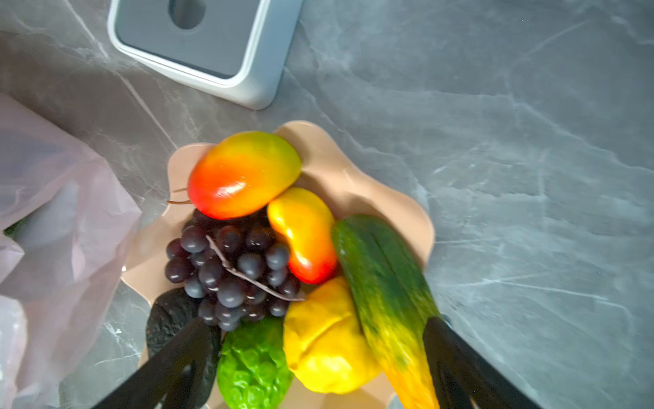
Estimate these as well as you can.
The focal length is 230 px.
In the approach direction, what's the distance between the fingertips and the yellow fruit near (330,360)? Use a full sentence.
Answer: Projected onto the approach axis, the distance from the fingertips to the yellow fruit near (330,360) comes to 1.1 inches.
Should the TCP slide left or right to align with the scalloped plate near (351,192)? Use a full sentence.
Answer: To grasp the scalloped plate, the jaws have to slide right.
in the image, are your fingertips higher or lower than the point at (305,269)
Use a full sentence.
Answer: In the image, the fingertips appear lower than the point at (305,269).
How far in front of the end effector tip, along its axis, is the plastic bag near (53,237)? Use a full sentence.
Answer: The fingertips would draw level with the plastic bag after a forward move of 6.4 inches.
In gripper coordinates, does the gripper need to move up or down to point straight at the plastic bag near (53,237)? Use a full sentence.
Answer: In the gripper frame, pointing straight at the plastic bag near (53,237) requires the gripper to move down.
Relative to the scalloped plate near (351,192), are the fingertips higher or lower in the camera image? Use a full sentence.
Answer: In the camera image, the fingertips appear lower than the scalloped plate near (351,192).
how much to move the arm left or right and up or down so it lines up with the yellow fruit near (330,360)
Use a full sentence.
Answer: You point straight at the yellow fruit near (330,360) after moving 0.2 inches right and 2.5 inches down.
